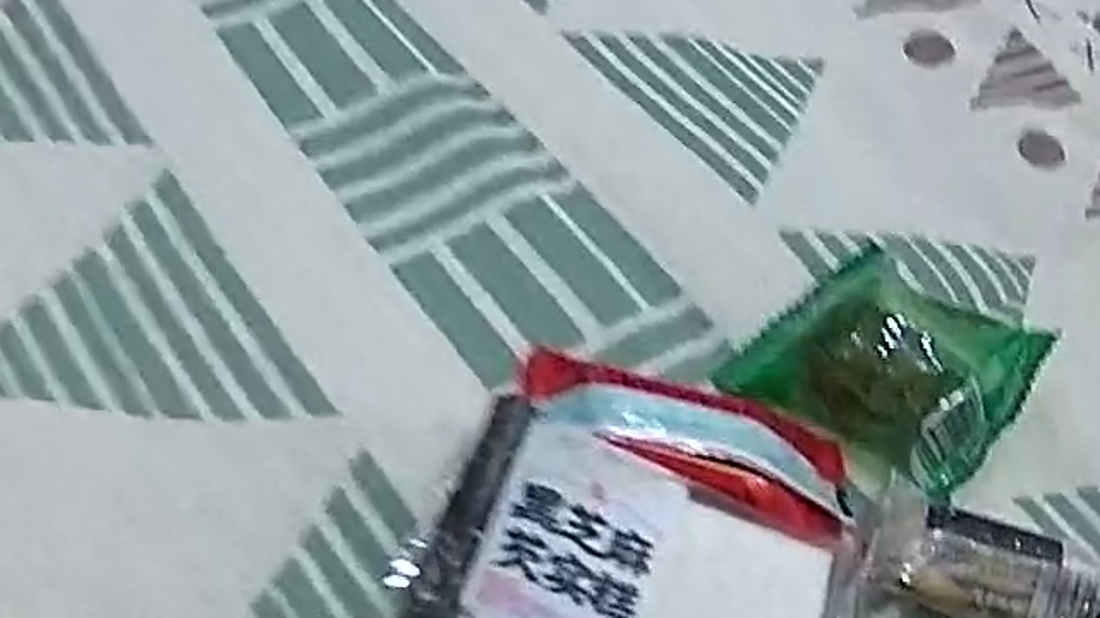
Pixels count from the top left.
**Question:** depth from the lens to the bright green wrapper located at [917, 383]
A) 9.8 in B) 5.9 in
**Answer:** A

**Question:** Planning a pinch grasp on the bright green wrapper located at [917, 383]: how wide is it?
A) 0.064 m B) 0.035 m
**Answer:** B

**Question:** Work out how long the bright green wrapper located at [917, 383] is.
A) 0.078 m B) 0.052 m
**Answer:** B

